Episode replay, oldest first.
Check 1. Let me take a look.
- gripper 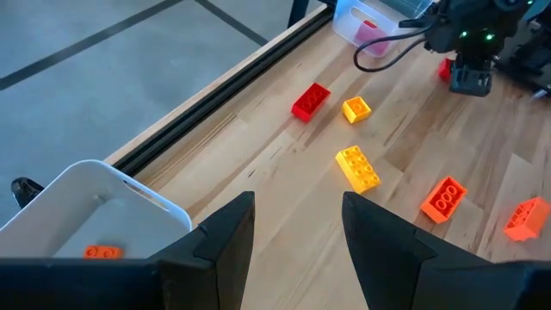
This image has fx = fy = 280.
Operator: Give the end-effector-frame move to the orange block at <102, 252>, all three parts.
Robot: 19.7 cm left; 14.0 cm down; 14.4 cm forward
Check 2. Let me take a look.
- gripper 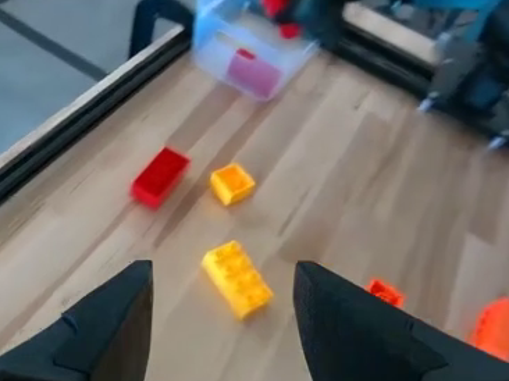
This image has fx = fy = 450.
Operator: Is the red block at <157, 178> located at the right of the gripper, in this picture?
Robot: Nope
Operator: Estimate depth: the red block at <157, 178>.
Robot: 44.3 cm
